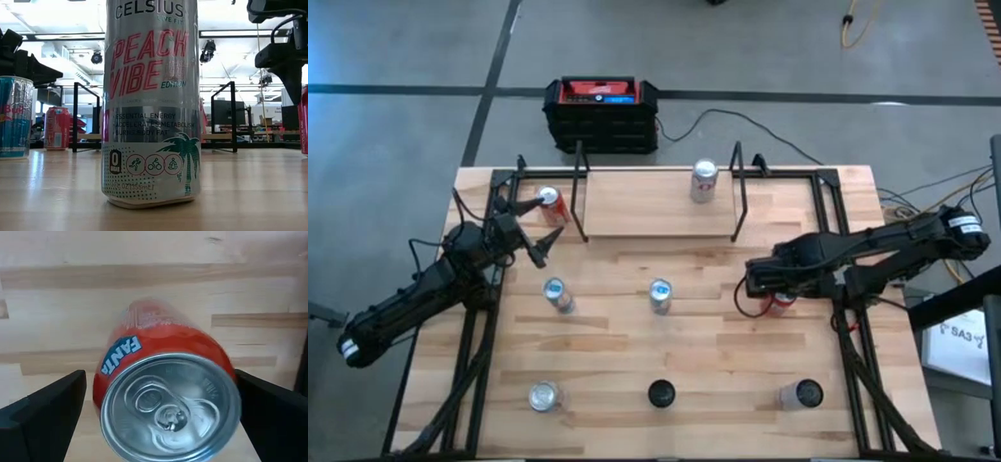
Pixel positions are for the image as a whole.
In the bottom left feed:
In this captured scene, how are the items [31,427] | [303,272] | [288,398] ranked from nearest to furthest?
[31,427] → [288,398] → [303,272]

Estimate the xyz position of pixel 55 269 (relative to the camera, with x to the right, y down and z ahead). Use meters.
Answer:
(-0.082, -0.065, 0.169)

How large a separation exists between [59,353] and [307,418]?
0.188 metres

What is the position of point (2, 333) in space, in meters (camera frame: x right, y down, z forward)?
(-0.140, -0.012, 0.183)

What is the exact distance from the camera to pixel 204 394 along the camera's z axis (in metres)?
0.085

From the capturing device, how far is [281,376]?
0.223 metres

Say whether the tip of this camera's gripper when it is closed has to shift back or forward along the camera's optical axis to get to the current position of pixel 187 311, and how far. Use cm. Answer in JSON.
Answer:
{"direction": "forward", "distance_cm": 8.2}

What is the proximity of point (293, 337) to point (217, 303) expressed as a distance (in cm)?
8.5

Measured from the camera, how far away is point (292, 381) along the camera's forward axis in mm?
226

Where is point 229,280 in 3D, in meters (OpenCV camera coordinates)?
(0.066, -0.058, 0.186)

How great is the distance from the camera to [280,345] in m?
0.211

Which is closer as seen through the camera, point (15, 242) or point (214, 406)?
point (214, 406)

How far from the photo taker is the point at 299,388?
0.738ft

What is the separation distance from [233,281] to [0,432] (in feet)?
0.630

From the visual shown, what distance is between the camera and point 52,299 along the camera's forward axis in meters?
0.177

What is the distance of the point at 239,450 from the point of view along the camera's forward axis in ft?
0.823

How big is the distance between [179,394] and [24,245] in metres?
0.172

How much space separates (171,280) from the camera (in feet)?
0.592

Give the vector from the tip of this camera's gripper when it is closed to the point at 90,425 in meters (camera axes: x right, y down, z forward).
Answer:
(-0.073, 0.068, 0.113)

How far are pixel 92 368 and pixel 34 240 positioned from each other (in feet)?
0.396

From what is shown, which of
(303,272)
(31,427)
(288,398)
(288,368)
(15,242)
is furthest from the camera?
(288,368)

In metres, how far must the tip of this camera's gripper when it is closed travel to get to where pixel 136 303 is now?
0.094

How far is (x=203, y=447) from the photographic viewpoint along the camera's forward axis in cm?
8.9

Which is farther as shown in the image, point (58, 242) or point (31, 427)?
point (58, 242)

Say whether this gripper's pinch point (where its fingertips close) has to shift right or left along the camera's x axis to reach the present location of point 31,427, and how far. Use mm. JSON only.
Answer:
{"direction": "left", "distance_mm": 40}

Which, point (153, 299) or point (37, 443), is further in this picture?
point (153, 299)

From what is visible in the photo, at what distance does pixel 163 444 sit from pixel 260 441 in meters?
0.042
